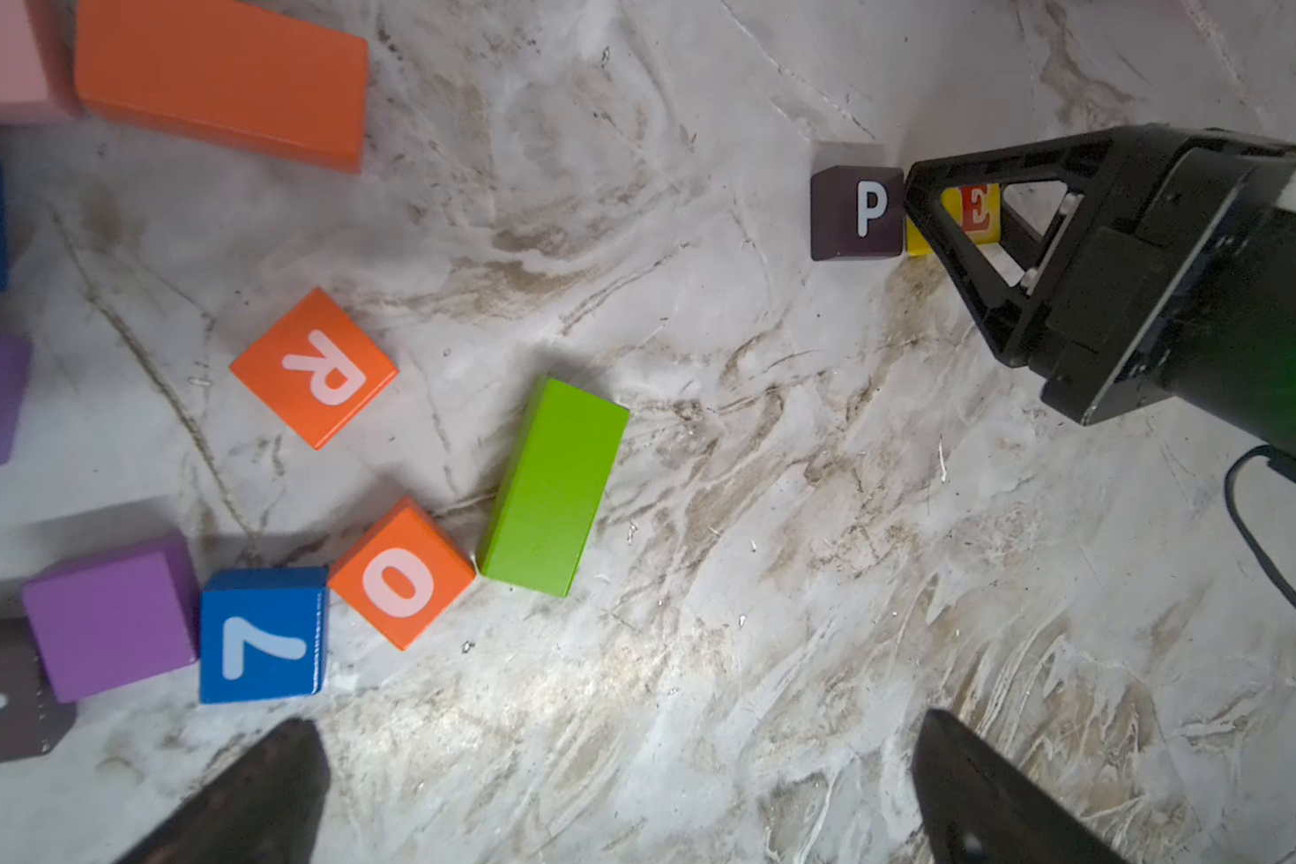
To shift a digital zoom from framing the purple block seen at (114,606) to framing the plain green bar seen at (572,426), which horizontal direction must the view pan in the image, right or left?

right

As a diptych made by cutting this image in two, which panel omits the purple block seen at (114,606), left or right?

right

